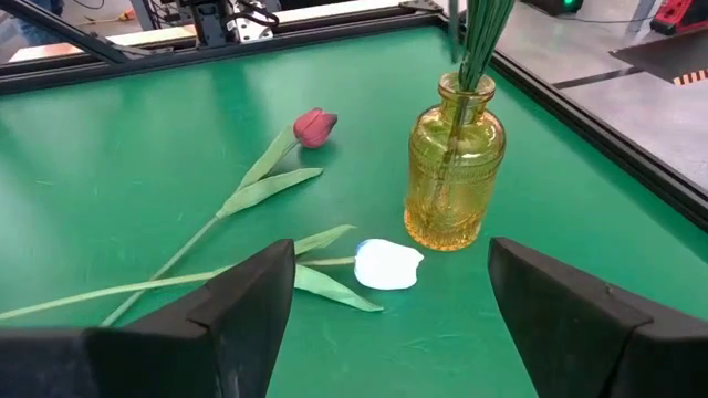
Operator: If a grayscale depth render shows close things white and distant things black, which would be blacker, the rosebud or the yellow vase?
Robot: the rosebud
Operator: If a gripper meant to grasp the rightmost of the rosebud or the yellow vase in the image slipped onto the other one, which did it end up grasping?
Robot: the rosebud
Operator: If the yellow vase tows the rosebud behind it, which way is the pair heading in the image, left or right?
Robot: right
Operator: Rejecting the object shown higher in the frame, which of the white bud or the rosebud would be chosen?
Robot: the white bud
